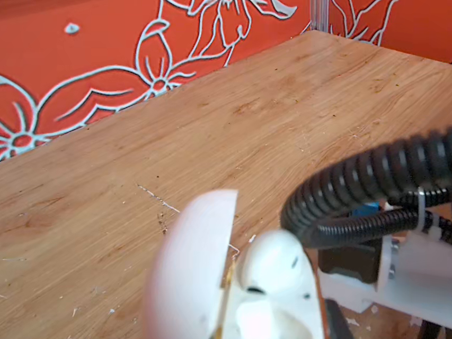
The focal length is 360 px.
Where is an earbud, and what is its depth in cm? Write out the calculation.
Pixel: (273, 268)
Opposite edges: (239, 271), (304, 252)
Apparent size = √((304 − 239)² + (271 − 252)²) = 68 px
Physical size ≈ 1.7 cm
Distance from the camera = focal length × physical size / apparent size = 360 × 1.7 / 68 = 9.0 cm
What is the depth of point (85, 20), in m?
0.554
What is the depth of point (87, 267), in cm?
34.3
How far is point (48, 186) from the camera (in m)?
0.449
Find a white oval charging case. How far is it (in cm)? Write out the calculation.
Pixel: (255, 306)
Opposite edges: (142, 318), (324, 318)
Apparent size = 324 − 142 = 182 px
Physical size ≈ 3.7 cm
Distance from the camera = focal length × physical size / apparent size = 360 × 3.7 / 182 = 7.3 cm
